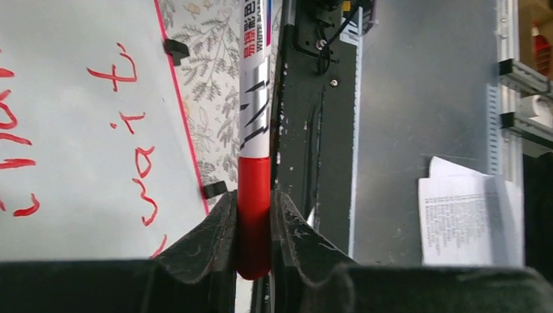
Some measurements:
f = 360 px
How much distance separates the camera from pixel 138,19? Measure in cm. about 30.6cm
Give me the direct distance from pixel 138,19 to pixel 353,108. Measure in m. about 0.310m
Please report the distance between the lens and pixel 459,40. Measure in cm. about 67.6cm
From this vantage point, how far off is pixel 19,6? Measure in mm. about 184mm
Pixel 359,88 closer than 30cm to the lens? no
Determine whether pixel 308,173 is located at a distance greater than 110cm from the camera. no
